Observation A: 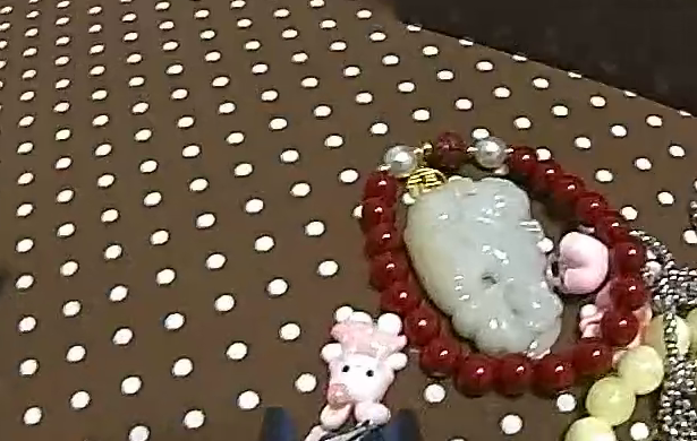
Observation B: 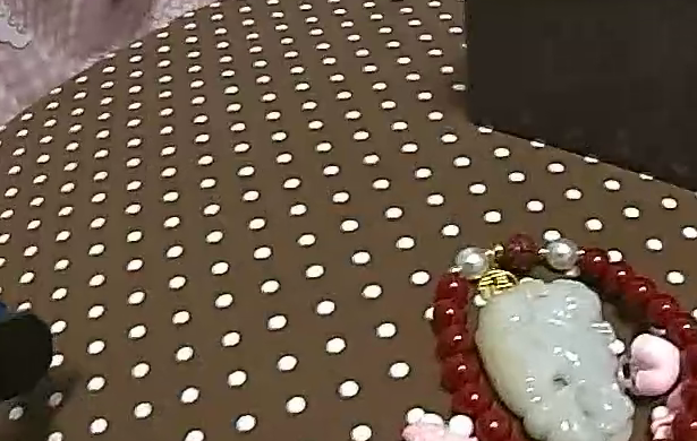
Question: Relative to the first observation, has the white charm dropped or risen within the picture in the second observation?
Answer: dropped

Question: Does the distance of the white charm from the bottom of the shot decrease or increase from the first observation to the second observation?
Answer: decrease

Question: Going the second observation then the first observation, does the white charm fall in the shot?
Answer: no

